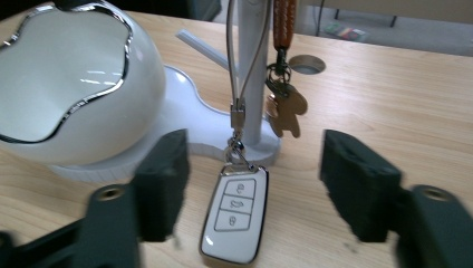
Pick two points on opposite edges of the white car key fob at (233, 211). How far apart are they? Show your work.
Real size: about 3.8 cm
Edges: (209, 206), (264, 218)
Apparent size = sqrt((264 - 209)^2 + (218 - 206)^2) = 56 px
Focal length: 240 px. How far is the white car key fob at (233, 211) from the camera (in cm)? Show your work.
Distance from the camera = focal length * real size / apparent size = 240 * 3.8 / 56 = 16.3 cm
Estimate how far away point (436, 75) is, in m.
0.303
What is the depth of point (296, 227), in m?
0.179
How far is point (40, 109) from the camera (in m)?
0.220
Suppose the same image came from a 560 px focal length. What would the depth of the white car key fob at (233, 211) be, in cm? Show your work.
Distance from the camera = focal length * real size / apparent size = 560 * 3.8 / 56 = 38.0 cm
